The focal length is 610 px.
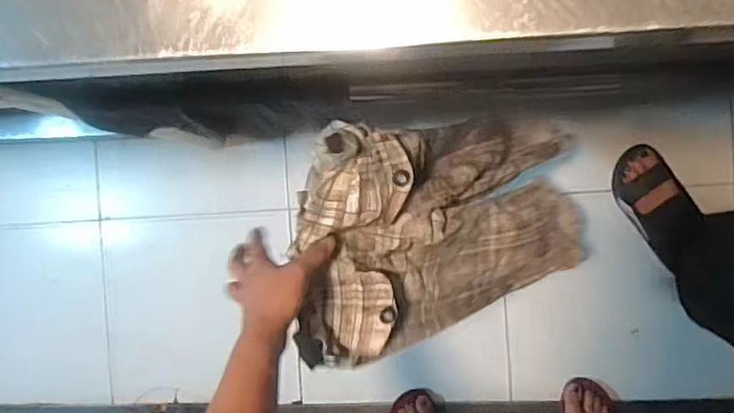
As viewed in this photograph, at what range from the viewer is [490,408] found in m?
1.178

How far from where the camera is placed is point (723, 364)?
1081mm

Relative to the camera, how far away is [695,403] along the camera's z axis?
109.2 centimetres

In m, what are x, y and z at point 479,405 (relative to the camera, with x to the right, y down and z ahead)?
(0.217, 0.383, 1.180)

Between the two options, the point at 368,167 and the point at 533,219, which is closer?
the point at 368,167

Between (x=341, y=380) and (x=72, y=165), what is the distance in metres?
1.216

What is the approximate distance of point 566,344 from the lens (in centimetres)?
112.9

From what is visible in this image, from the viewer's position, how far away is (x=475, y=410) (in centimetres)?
118.5

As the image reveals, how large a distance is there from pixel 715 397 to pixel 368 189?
847 millimetres

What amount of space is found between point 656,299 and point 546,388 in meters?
0.255

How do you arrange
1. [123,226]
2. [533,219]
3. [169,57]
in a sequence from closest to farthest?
[169,57], [533,219], [123,226]

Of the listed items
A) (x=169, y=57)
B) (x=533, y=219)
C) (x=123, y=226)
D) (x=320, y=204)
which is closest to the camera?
(x=169, y=57)

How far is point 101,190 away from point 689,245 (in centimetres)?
110.6

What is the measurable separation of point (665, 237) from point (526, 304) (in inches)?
10.53

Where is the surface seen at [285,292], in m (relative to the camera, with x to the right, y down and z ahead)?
(-0.072, 0.076, 0.541)

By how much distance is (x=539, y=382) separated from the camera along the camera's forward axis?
44.80 inches

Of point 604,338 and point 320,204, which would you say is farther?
point 604,338

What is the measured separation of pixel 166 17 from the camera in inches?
14.07

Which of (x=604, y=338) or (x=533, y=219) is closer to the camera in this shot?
(x=533, y=219)

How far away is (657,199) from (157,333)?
102.9 cm

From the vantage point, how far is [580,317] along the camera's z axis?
44.27 inches

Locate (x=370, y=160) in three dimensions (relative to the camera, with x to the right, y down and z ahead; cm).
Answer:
(0.4, -4.8, 63.5)

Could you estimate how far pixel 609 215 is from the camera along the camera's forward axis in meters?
1.100
